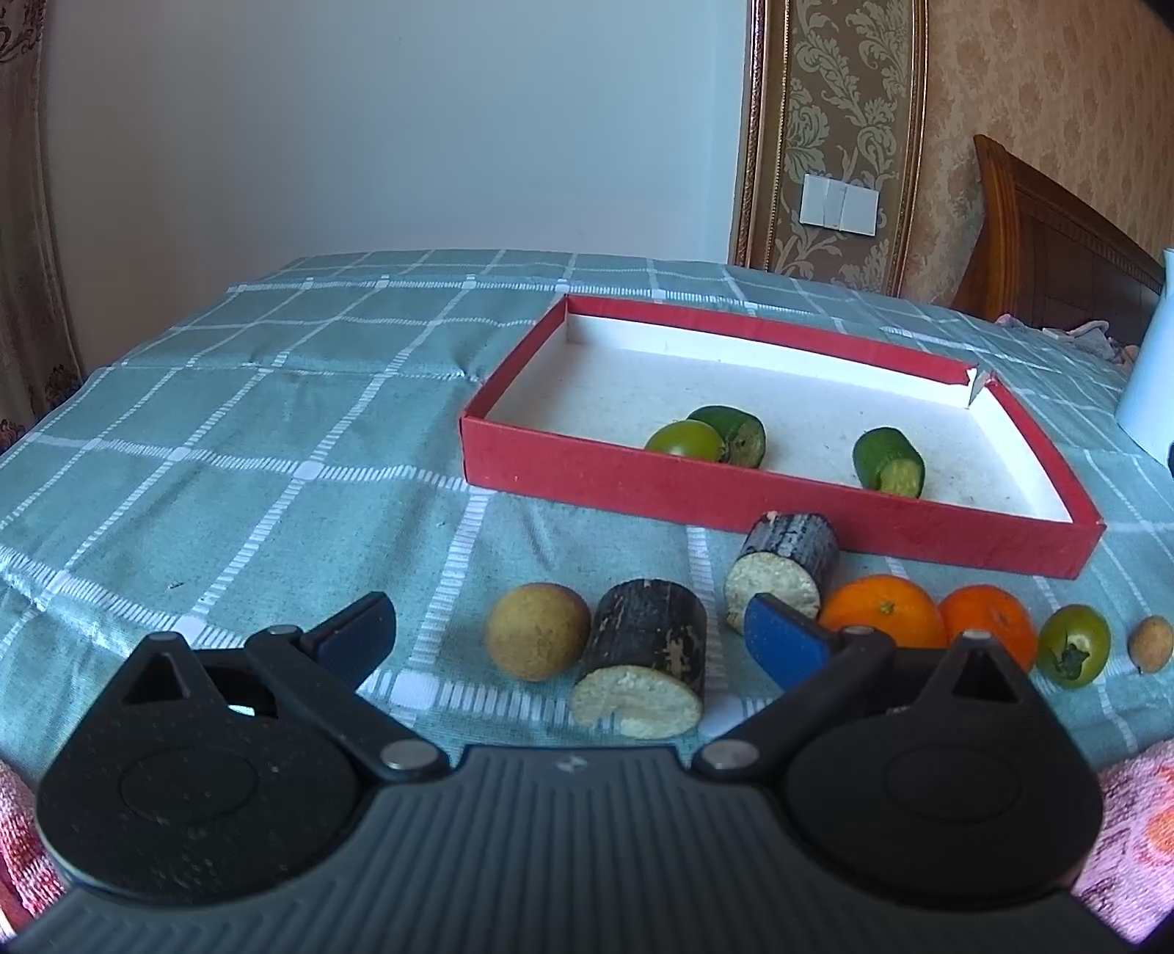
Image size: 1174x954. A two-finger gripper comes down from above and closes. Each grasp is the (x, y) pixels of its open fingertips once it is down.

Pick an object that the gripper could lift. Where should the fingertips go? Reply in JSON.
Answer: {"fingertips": [[562, 784], [582, 575]]}

